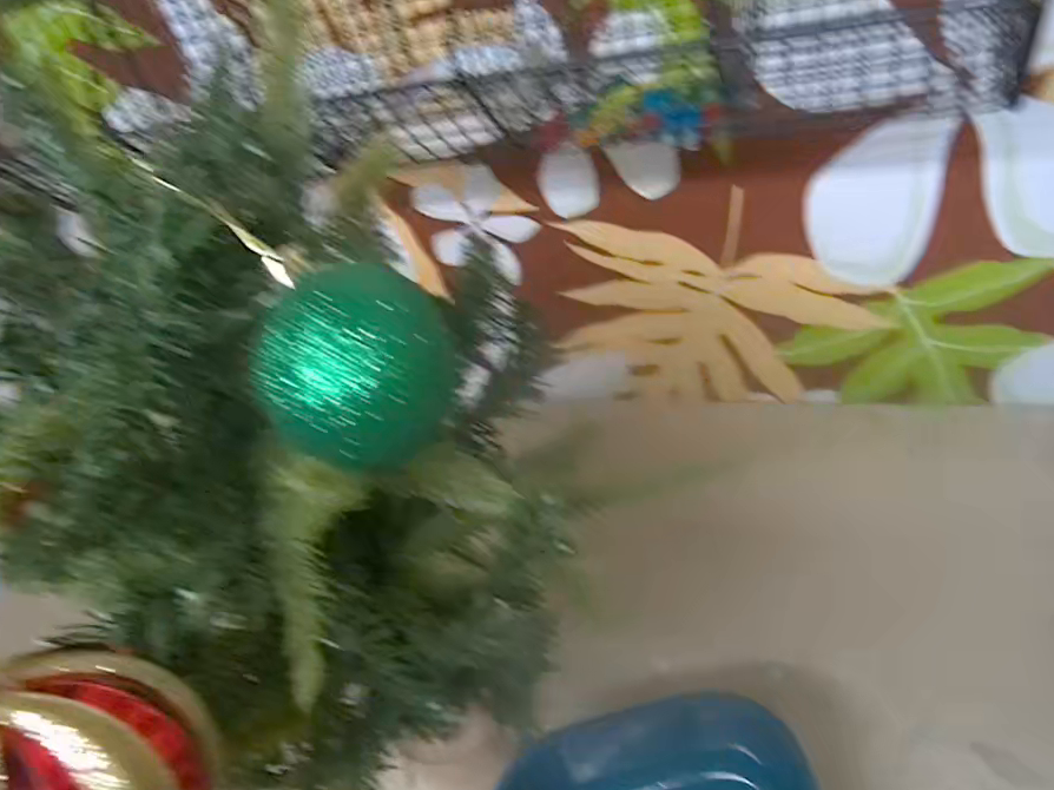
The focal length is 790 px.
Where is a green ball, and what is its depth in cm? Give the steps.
Pixel: (351, 349)
Edges: (266, 321), (448, 412)
Span in pixels = √((448 − 266)² + (412 − 321)²) = 203 px
True span ≈ 5.5 cm
Distance from the camera = focal length × true span ÷ span in pixels = 790 × 5.5 ÷ 203 = 21.4 cm
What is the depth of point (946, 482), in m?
0.54
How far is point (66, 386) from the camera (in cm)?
26.0
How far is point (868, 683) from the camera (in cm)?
46.7
